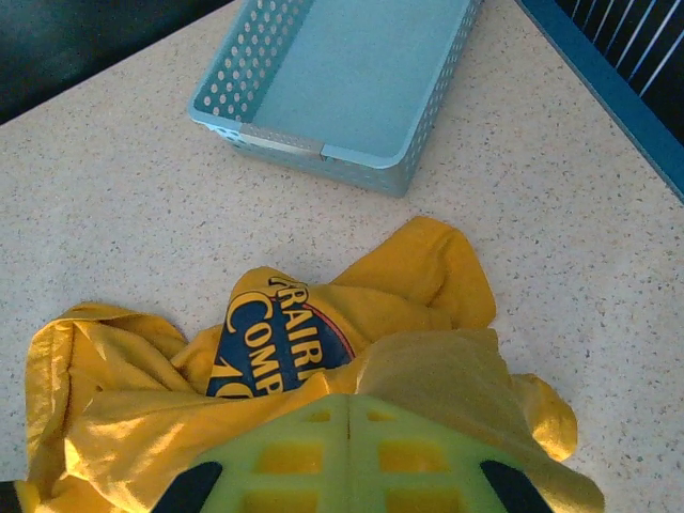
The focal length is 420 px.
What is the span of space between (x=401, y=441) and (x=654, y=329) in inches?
13.15

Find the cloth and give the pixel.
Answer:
[449,363]

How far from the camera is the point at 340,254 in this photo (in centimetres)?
39.1

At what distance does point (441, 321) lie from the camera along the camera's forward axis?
331 mm

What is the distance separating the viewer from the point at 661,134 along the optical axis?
14.27 inches

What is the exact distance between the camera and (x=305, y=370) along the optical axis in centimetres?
30.1

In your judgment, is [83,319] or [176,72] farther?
[176,72]

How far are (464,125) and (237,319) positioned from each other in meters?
0.276

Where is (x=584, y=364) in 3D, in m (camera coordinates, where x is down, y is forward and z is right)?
(0.080, 0.319, 0.185)

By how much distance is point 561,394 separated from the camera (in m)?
0.317

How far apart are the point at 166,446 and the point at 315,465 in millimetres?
280

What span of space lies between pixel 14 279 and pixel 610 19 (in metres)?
0.668

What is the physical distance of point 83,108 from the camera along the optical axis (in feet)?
1.740

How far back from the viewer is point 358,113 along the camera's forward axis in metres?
0.427

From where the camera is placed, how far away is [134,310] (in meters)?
0.418

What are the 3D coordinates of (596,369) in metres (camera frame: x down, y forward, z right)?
(0.083, 0.316, 0.193)

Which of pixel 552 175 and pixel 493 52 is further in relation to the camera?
pixel 493 52

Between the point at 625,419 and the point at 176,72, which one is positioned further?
the point at 176,72
